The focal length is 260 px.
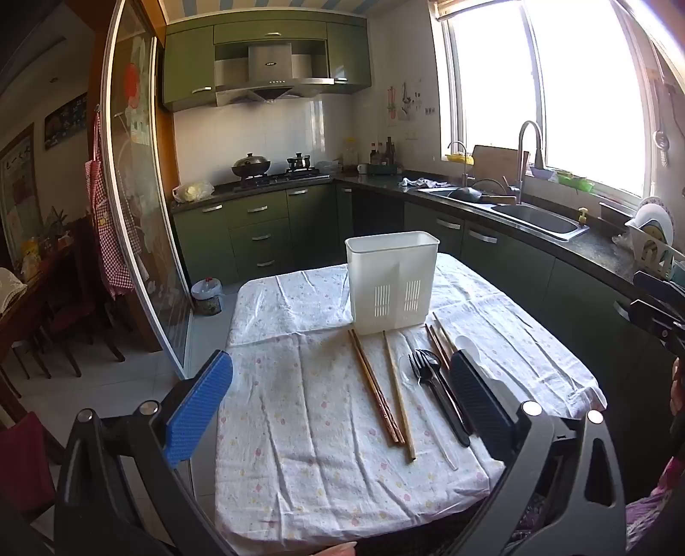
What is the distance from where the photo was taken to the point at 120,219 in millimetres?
757

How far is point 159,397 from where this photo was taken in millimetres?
1071

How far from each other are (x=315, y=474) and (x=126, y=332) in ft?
6.93

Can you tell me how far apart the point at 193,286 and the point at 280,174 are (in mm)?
1272

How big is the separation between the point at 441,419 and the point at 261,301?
0.43m

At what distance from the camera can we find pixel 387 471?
0.23 metres

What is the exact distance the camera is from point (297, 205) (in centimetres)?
194.7

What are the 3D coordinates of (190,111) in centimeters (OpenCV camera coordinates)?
(-131.5, -148.7, 168.7)

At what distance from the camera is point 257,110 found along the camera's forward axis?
76.47 inches

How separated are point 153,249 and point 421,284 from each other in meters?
1.42

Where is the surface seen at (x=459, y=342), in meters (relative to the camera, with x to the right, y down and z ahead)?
(0.198, 0.104, 0.400)

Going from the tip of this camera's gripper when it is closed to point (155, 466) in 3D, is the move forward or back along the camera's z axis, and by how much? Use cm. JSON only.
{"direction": "back", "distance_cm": 8.8}

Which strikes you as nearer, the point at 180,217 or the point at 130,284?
the point at 130,284

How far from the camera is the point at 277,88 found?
1621 mm

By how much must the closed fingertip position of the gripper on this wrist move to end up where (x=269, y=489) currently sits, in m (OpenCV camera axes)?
(-0.077, 0.196, 0.084)

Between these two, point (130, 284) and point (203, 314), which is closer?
point (130, 284)

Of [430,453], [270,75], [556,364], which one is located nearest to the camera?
[430,453]

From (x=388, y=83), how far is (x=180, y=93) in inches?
66.25

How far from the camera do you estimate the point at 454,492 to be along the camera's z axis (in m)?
0.19

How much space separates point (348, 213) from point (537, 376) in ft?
5.71

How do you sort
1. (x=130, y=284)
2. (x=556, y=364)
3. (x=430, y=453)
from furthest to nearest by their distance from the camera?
(x=130, y=284), (x=556, y=364), (x=430, y=453)

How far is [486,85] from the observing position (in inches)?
44.48

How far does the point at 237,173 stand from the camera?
1.85 meters

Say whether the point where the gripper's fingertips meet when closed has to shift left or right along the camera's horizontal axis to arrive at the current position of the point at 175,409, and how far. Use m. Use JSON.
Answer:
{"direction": "left", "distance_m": 0.055}

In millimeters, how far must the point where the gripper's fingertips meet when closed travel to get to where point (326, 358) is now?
290

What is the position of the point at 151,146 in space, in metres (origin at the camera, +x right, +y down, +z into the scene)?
(-1.222, -0.867, 1.213)
